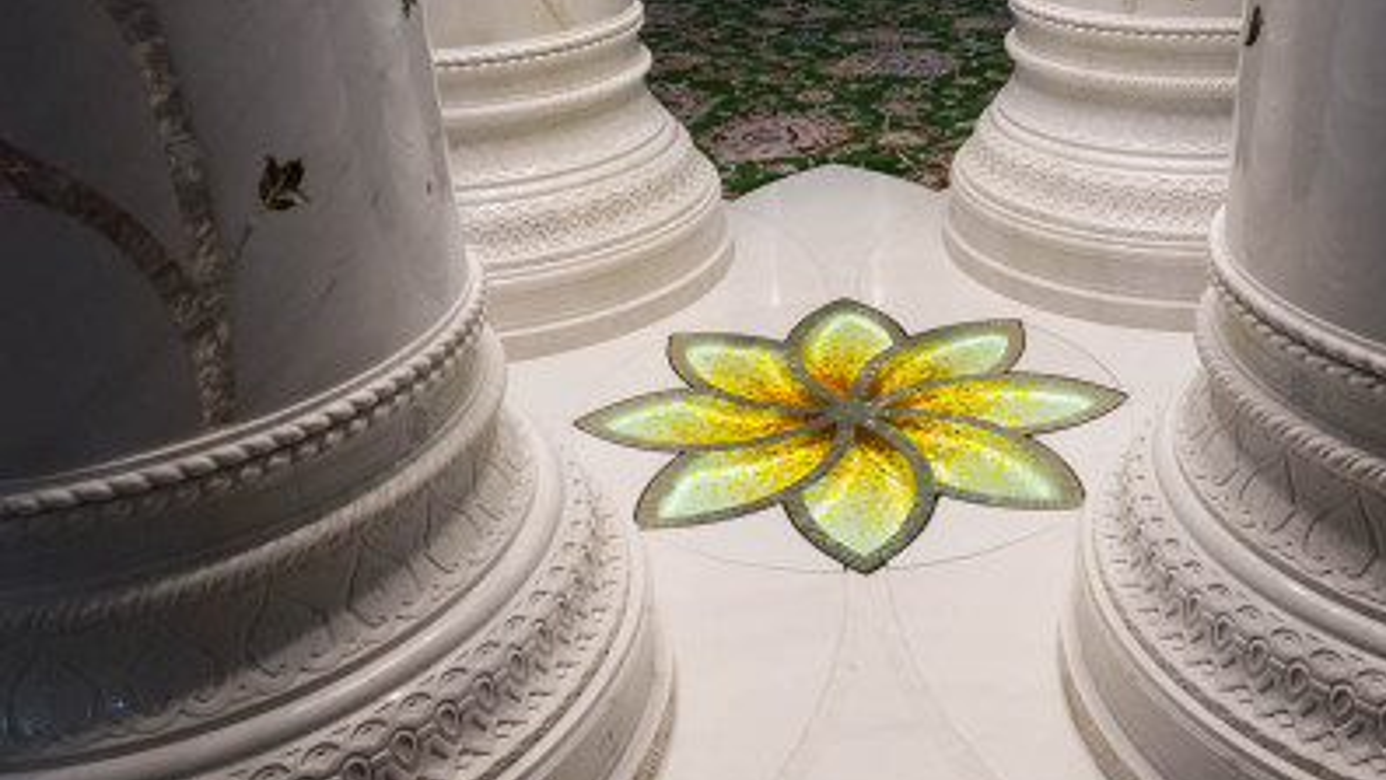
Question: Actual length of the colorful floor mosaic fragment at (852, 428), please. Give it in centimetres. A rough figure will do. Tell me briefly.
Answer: Roughly 87 cm.

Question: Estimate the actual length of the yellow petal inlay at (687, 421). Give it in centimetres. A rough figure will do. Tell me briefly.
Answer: around 38 cm

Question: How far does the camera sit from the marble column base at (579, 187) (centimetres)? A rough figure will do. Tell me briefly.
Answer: Around 334 cm.

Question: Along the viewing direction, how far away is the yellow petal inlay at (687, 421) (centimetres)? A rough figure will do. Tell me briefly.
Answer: Roughly 308 cm.

